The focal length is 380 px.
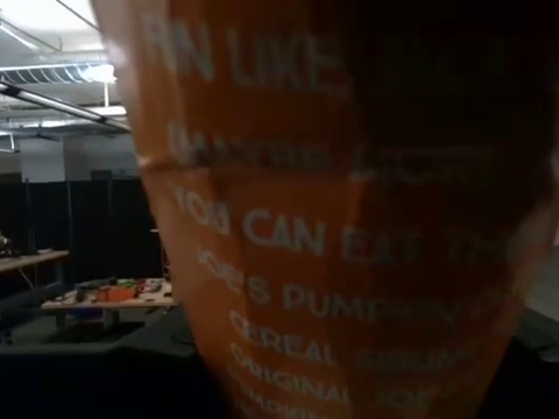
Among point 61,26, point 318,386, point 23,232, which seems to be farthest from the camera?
point 23,232

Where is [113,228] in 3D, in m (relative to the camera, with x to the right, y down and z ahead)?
(-1.664, 0.195, 3.943)

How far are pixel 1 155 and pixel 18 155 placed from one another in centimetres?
15.2

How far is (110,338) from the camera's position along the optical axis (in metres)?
2.585

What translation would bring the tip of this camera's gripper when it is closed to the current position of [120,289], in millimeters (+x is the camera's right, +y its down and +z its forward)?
(-1166, 560, 2718)

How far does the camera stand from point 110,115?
166.80 inches

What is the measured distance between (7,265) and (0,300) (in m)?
0.301

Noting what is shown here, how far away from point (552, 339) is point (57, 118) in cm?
507.8

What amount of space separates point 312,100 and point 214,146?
14 millimetres

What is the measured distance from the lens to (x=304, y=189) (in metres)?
0.049

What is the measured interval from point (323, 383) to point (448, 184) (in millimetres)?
35

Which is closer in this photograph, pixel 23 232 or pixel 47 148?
pixel 23 232

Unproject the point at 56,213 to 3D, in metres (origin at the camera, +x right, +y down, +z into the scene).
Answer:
(-2.182, 0.041, 3.876)

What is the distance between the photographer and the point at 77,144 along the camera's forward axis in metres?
4.481

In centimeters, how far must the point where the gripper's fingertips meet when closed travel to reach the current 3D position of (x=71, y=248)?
423.2

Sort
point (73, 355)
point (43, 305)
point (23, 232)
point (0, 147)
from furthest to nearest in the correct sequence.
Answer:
point (0, 147) → point (23, 232) → point (43, 305) → point (73, 355)

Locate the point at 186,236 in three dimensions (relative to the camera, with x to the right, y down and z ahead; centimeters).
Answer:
(-1.3, 0.4, 5.7)

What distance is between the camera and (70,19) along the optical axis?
3219 mm

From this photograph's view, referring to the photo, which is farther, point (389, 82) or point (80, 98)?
point (80, 98)

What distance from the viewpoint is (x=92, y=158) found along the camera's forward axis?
4459 mm

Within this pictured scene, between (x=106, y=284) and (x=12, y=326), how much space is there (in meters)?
1.032

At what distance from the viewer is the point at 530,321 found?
0.064m

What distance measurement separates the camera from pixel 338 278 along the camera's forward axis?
2.02 inches

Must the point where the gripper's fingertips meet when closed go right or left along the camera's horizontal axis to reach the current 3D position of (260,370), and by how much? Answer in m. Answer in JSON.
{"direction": "left", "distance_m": 0.022}

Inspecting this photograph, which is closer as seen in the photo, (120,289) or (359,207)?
(359,207)

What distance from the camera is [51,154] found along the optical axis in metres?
4.394

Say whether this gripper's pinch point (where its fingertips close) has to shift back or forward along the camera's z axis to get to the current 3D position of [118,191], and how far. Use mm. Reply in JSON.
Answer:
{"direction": "forward", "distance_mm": 3966}
